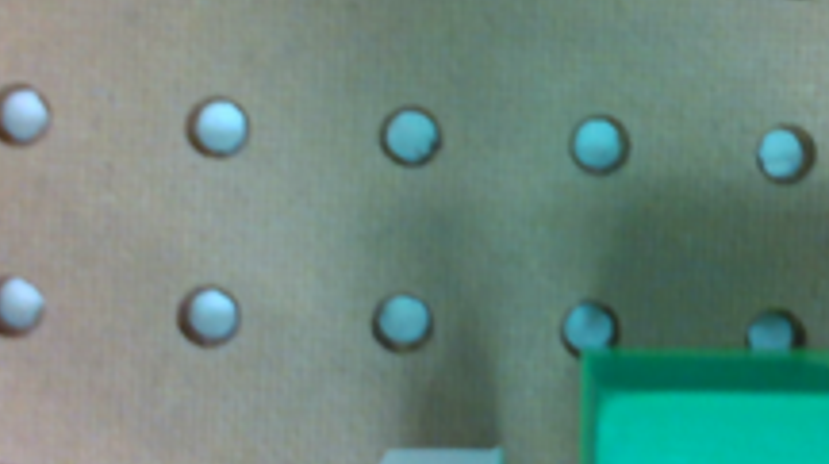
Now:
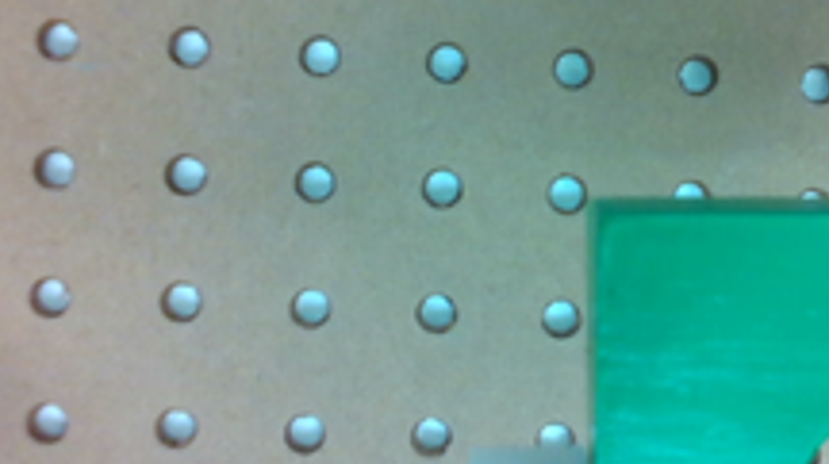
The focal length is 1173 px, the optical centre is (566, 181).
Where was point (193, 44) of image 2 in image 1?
[34, 107]
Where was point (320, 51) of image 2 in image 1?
[224, 118]
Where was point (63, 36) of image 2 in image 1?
out of view
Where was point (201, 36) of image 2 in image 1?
[45, 96]
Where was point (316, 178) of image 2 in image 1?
[217, 306]
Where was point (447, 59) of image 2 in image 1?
[413, 130]
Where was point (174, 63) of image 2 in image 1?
[3, 137]
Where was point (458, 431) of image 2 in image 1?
out of view
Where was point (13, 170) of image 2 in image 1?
out of view
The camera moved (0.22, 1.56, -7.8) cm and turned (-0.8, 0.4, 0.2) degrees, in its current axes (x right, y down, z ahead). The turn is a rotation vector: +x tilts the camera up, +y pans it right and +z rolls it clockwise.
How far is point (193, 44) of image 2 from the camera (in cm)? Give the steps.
Match in image 1: (34, 107)
Lens distortion: small
Without the rotation = (34, 107) rotated by (0.8, -0.4, -0.2) degrees = (23, 92)
Disparity in x = 23 − 193 = -170 px
Pixels from centre = 23 − 566 = -543 px
Depth = (focal length × move right − pixels from centre × move ahead) / disparity = (1173 × 0.22 − (-543) × (-7.8)) / (-170) = (258.06 − 4235.4) / (-170) = -3977.34 / (-170) = 23.4 cm
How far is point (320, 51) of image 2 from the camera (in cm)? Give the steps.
Match in image 1: (224, 118)
Lens distortion: small
Without the rotation = (224, 118) rotated by (0.8, -0.4, -0.2) degrees = (215, 103)
Disparity in x = 215 − 320 = -105 px
Pixels from centre = 215 − 566 = -351 px
Depth = (focal length × move right − pixels from centre × move ahead) / disparity = (1173 × 0.22 − (-351) × (-7.8)) / (-105) = (258.06 − 2737.8) / (-105) = -2479.74 / (-105) = 23.6 cm
